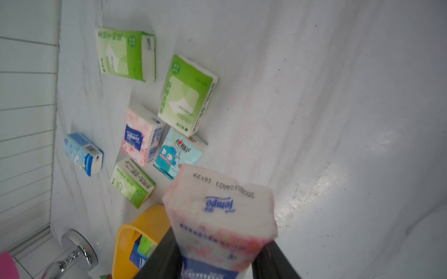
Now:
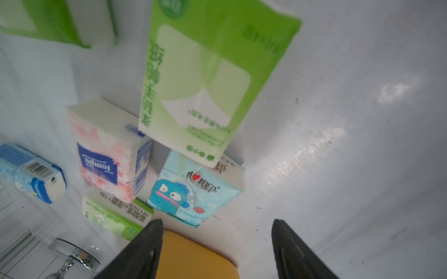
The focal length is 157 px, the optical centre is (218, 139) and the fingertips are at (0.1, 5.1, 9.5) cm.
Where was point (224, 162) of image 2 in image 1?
[195, 139]
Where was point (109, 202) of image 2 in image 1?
[130, 172]
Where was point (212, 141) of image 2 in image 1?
[186, 120]
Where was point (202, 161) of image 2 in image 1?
[182, 132]
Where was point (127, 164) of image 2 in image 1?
[148, 137]
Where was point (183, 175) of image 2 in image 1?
[174, 142]
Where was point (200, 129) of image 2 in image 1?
[182, 114]
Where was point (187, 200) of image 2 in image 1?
[175, 159]
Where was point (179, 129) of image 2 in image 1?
[174, 114]
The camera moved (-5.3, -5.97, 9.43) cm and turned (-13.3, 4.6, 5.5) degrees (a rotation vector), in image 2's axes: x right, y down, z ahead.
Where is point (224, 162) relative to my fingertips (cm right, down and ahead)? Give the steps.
In image 1: (195, 139)
Lens distortion: small
Corrected for the turn = (195, 139) rotated by (13.3, -4.6, -5.5) degrees = (179, 105)
Disparity in y = 105 - 162 = -57 px
Pixels from centre = 105 - 139 = -34 px
Depth = (focal length * move down - pixels from centre * move ahead) / disparity = (157 * (-5.97) - (-34) * 9.43) / (-57) = (-937.29 - (-320.62)) / (-57) = -616.67 / (-57) = 10.8 cm
Right of the camera = (x - centre x) * depth / focal length = (224 - 218) * 10.8 / 157 = 0.4 cm
Down from the camera = (y - centre y) * depth / focal length = (162 - 139) * 10.8 / 157 = 1.6 cm
Offset = (right, down, depth) - fingertips = (0.4, 1.6, 10.8) - (0.1, 5.1, 9.5) = (0.3, -3.5, 1.3) cm
Between the fingers? no
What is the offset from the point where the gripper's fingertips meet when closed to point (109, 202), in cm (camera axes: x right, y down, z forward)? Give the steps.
In image 1: (130, 172)
Lens distortion: small
Corrected for the turn = (130, 172) rotated by (13.3, -4.6, -5.5) degrees = (117, 145)
Disparity in y = 145 - 202 = -57 px
Pixels from centre = 145 - 139 = 6 px
Depth = (focal length * move down - pixels from centre * move ahead) / disparity = (157 * (-5.97) - 6 * 9.43) / (-57) = (-937.29 - 56.58) / (-57) = -993.87 / (-57) = 17.4 cm
Right of the camera ≈ -12.1 cm
Down from the camera ≈ 6.6 cm
Offset = (right, down, depth) - fingertips = (-12.1, 6.6, 17.4) - (0.1, 5.1, 9.5) = (-12.2, 1.5, 7.9) cm
Between the fingers? no
